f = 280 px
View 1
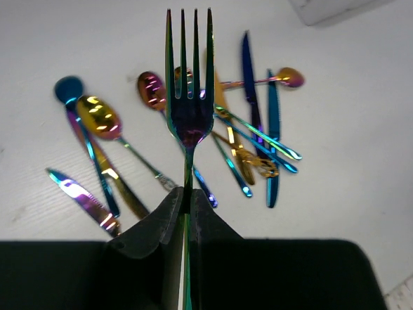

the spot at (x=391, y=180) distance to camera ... 42.8 centimetres.
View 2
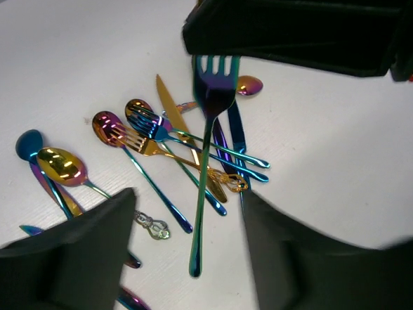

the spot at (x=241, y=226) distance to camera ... 37.5 centimetres.
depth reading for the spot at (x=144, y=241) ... 35.7 centimetres.
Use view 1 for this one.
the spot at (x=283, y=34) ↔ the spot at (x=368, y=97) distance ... 17.5 centimetres.
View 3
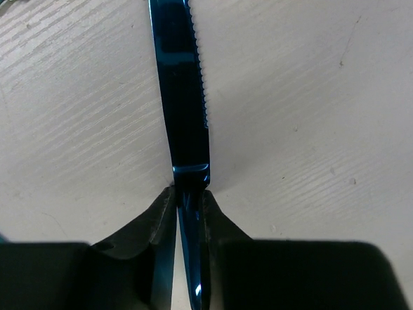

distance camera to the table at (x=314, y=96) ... 13.3 centimetres.
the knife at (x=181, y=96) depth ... 12.4 centimetres.
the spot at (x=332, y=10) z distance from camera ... 11.8 centimetres.
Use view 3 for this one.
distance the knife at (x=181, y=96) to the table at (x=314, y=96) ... 6.4 centimetres.
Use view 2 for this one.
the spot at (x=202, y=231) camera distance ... 36.8 centimetres.
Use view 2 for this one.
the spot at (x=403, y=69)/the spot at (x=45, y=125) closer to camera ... The spot at (x=403, y=69).
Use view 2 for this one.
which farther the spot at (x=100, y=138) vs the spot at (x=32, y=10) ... The spot at (x=32, y=10).
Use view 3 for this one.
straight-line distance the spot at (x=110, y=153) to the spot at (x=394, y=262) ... 20.3 centimetres.
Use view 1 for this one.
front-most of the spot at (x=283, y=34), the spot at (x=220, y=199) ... The spot at (x=220, y=199).
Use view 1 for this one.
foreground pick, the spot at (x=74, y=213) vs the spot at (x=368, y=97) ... The spot at (x=74, y=213).
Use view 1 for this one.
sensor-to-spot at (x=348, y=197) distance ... 40.8 centimetres.
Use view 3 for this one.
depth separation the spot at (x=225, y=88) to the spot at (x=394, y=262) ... 6.4 centimetres.
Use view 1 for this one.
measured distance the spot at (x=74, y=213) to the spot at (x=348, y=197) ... 38.4 centimetres.
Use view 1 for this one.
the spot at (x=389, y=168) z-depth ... 43.3 centimetres.
